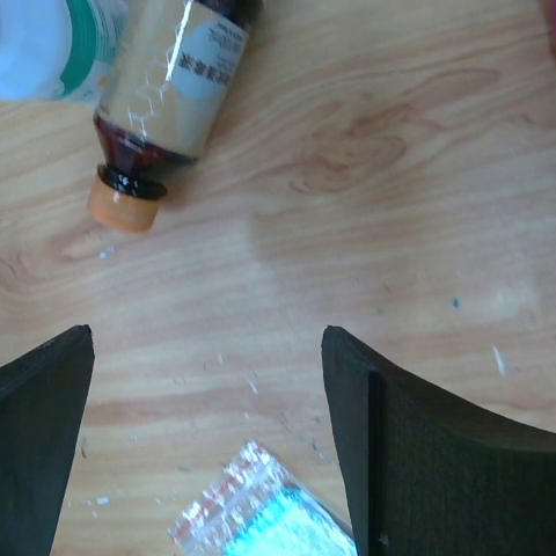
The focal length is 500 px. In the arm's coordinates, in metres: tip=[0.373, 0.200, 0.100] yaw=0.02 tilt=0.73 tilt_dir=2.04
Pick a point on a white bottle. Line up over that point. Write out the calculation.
White bottle: pixel (30, 46)
Going straight down, the gripper lands at: (276, 283)
Offset right in the picture ~ -0.060 m
Offset up in the picture ~ 0.087 m
Picture right, in the arm's axes = (cos(yaw), sin(yaw)) = (cos(0.02), sin(0.02)) = (1.000, 0.020)
Picture up, in the arm's axes = (-sin(yaw), cos(yaw)) = (-0.020, 1.000)
Move = offset right * picture right + offset up * picture up = -0.060 * (1.000, 0.020) + 0.087 * (-0.020, 1.000) = (-0.062, 0.086) m
New position = tip + move = (0.373, 0.200) + (-0.062, 0.086) = (0.311, 0.286) m
Distance to move = sqrt((-0.062)**2 + 0.086**2) = 0.106 m
Lined up before moving (within 0.02 m)? 0.106 >= 0.02, so no
